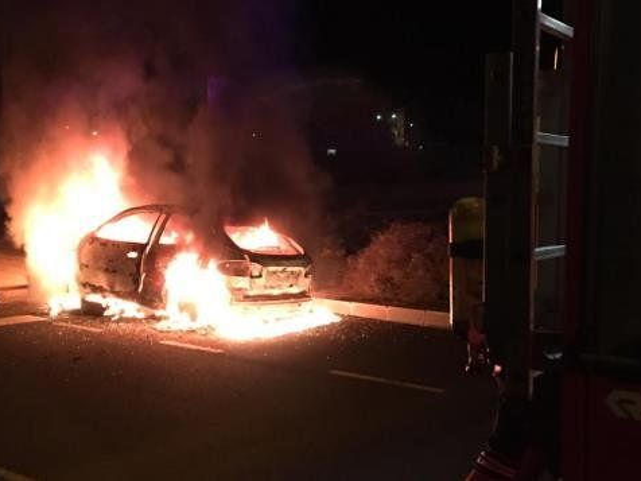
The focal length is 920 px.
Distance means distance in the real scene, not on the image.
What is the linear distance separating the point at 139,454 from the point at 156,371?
2.25 metres

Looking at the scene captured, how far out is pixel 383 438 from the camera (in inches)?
238

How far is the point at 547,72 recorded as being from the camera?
2.97 meters

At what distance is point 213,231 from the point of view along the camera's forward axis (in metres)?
9.75

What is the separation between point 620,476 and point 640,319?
0.41 metres

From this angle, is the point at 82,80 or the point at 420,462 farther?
the point at 82,80

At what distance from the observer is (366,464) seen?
551 centimetres

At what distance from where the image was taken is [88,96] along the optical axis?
12696mm

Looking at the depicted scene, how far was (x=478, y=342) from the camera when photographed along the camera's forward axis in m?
2.91

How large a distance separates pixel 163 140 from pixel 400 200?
64.3 ft

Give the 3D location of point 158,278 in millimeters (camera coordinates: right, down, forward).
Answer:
(-1723, 400, 9737)

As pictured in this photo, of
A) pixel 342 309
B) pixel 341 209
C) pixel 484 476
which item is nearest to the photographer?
pixel 484 476

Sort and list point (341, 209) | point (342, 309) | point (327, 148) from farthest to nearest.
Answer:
point (327, 148) > point (341, 209) > point (342, 309)

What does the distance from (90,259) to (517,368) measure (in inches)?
336

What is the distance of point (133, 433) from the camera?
6.03 m

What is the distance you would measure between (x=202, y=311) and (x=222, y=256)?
74cm

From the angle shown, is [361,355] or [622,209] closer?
[622,209]

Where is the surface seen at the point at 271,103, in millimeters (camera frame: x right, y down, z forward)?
(-719, -2007, 13446)

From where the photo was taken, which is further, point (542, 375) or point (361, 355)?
point (361, 355)

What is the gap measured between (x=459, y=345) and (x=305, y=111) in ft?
23.8

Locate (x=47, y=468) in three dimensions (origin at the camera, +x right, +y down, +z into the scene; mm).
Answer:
(-1582, 1321, 5306)

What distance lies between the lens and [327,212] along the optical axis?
1928 centimetres

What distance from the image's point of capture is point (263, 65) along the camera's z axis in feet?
43.9
